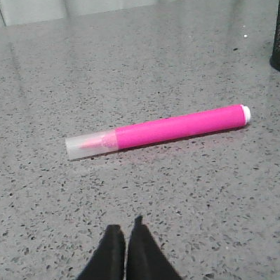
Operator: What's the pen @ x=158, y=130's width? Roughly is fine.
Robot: 15 mm
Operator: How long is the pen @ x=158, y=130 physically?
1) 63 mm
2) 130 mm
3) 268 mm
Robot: 2)
